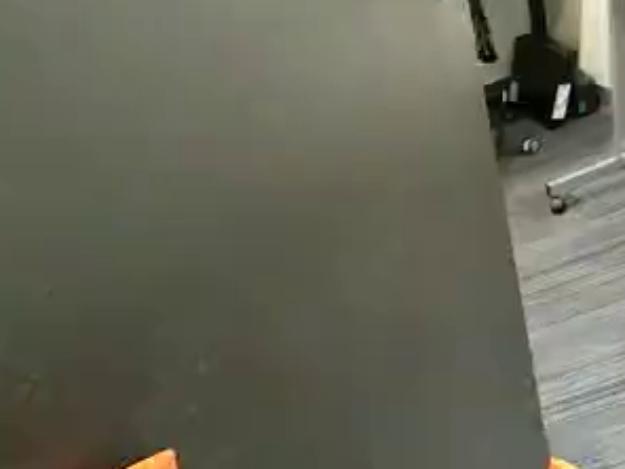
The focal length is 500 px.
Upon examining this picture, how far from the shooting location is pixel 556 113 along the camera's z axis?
2.488m

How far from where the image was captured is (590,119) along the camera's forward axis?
2.448 m

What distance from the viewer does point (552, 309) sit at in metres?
1.444

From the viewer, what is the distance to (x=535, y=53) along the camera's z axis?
2676mm

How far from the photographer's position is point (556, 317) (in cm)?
140.7

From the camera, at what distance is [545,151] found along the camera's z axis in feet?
7.698

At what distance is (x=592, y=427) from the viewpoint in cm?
105.3
